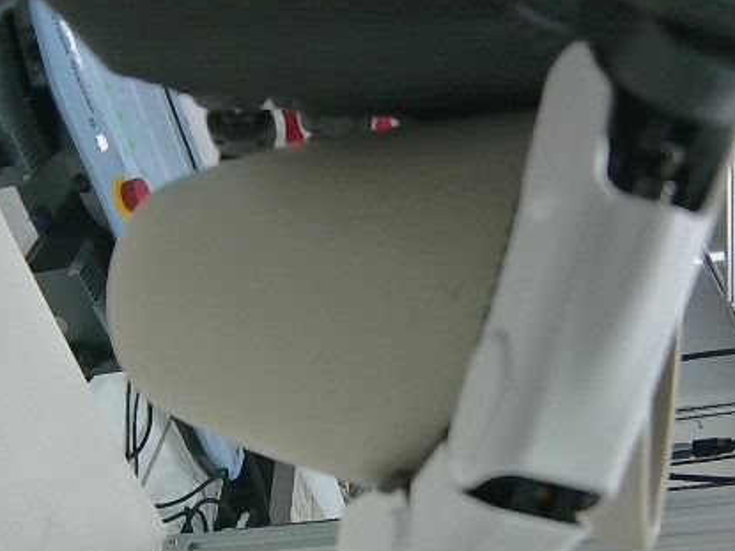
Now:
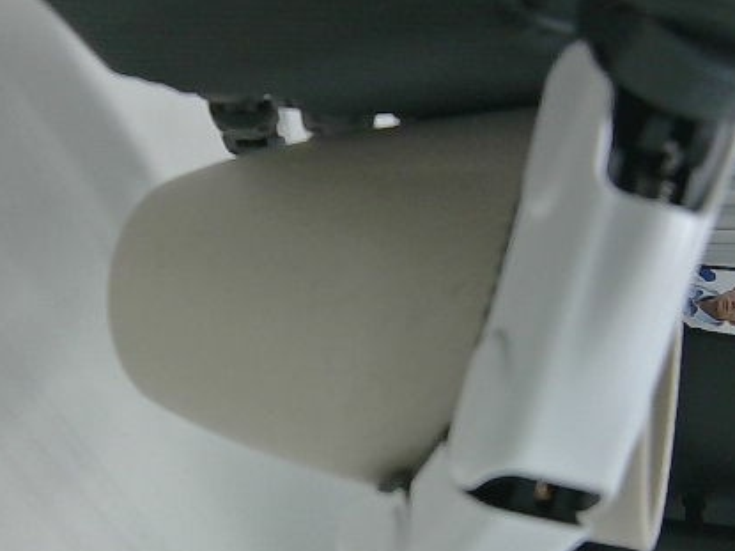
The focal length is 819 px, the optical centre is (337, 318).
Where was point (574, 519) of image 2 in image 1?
on the gripper
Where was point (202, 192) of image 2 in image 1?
moved
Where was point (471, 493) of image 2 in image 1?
on the gripper
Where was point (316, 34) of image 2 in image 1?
on the gripper
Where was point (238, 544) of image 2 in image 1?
out of view
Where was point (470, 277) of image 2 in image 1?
moved
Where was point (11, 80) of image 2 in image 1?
out of view
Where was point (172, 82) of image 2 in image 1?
on the gripper
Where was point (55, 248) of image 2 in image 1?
out of view
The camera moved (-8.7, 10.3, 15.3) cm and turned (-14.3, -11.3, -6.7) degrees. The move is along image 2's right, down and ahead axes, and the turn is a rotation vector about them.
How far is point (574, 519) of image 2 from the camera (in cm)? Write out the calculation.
Match in image 1: it moves with the camera, so can't triangulate
Estimated depth ≈ 8.8 cm
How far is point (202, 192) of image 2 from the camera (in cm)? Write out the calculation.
Match in image 1: it moved, so can't triangulate
Estimated depth ≈ 14.4 cm
